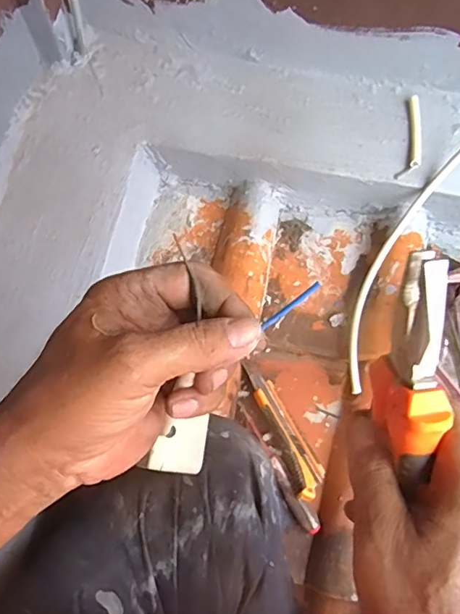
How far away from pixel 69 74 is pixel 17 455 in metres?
0.524

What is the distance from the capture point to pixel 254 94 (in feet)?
2.003

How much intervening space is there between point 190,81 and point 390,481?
524mm

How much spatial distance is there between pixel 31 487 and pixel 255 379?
371 mm

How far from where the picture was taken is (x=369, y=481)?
25.5 cm

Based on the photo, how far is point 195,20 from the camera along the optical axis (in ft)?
1.916

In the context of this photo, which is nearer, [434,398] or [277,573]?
[434,398]

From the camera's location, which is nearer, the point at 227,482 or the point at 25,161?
the point at 227,482

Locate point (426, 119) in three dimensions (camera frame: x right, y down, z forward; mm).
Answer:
(228, -218, 588)

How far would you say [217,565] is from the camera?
410 millimetres

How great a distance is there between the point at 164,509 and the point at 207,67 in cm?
50.0

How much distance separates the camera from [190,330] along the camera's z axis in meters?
0.241

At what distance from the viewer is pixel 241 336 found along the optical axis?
0.252m

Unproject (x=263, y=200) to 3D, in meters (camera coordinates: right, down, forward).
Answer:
(0.041, -0.130, 0.621)

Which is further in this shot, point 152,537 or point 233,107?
point 233,107

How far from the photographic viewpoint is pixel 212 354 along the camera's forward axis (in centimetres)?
24.0

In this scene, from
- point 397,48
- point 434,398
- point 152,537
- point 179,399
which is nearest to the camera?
point 434,398

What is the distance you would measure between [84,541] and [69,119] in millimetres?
457

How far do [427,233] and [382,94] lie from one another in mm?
176

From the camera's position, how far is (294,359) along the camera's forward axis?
0.617 metres

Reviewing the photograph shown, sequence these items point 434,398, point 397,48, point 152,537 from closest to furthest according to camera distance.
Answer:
point 434,398 < point 152,537 < point 397,48

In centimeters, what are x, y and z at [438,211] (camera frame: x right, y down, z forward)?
(25.1, -11.5, 60.8)

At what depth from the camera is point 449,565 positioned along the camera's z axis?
0.216 m
